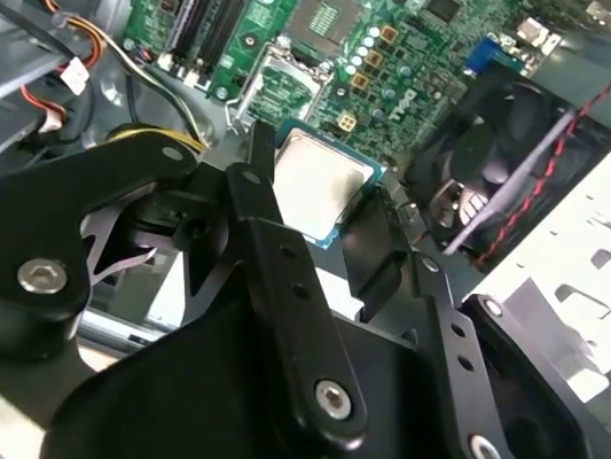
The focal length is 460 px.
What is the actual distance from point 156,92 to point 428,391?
31.6 cm

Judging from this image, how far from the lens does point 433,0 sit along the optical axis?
0.300m

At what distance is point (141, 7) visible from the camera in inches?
11.59

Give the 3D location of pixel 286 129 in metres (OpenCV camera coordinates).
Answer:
(-0.006, -0.031, 0.140)

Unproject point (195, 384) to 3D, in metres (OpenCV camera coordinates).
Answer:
(-0.015, 0.022, 0.064)

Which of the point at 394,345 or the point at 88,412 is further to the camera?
the point at 394,345

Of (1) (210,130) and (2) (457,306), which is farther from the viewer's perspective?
(1) (210,130)

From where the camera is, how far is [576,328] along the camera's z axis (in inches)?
19.44

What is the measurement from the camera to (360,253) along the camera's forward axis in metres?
0.142

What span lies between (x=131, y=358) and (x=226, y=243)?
3.6 cm

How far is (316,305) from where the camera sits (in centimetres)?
8.0

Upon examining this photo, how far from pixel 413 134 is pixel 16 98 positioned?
281mm

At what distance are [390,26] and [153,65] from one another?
17.0 centimetres

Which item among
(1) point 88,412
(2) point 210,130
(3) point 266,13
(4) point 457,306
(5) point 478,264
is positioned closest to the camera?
(1) point 88,412

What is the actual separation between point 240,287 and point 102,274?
0.032 metres

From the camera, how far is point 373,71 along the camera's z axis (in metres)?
0.325

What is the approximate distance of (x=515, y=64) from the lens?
299 millimetres

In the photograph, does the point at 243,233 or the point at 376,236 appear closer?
the point at 243,233

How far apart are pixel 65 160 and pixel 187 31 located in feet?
0.812

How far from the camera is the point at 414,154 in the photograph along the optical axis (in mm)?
363

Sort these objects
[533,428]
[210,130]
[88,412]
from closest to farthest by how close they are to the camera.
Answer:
[88,412]
[533,428]
[210,130]

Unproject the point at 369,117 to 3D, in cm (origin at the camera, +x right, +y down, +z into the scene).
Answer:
(4.8, -8.4, 33.9)

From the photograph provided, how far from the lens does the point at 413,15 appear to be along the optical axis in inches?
12.00
